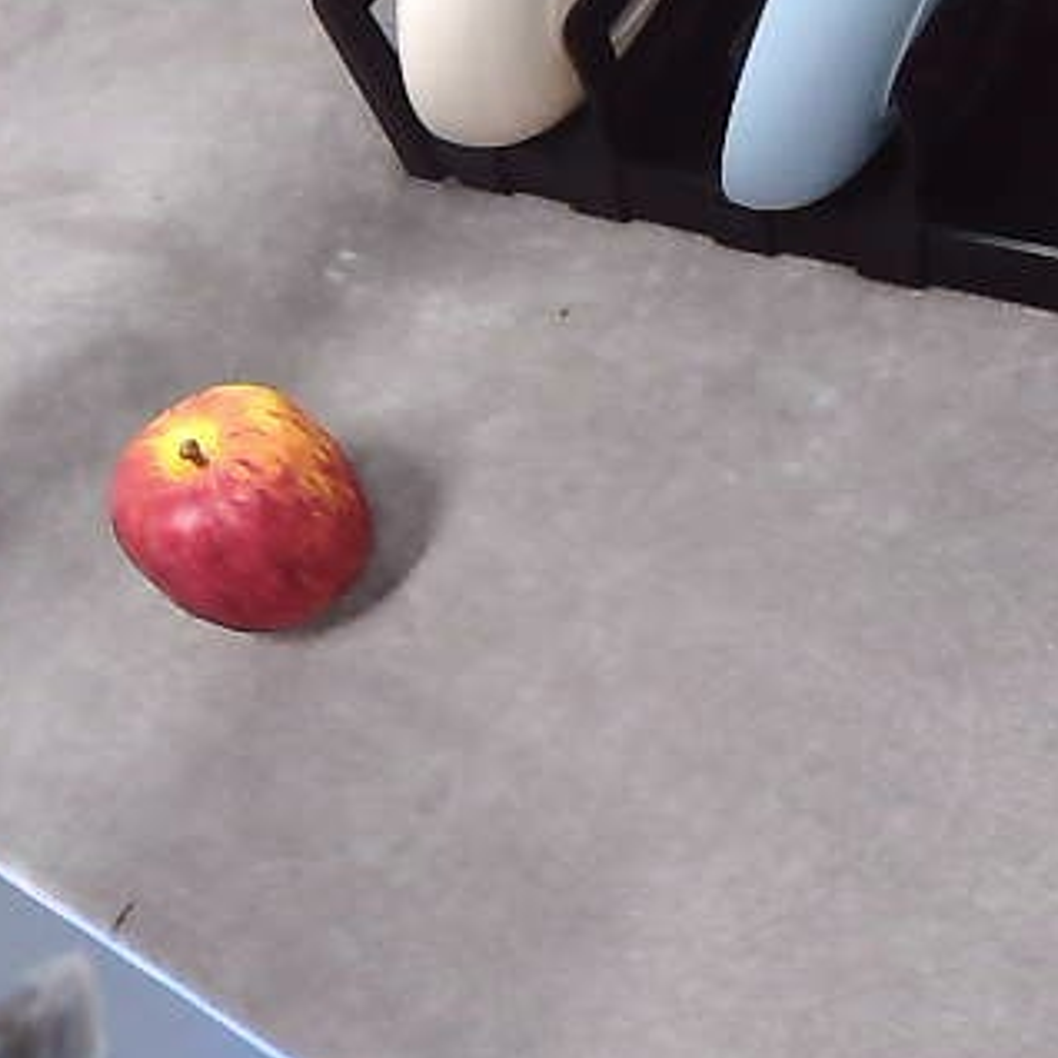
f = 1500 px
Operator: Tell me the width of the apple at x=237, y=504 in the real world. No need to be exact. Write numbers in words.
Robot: Eight centimetres
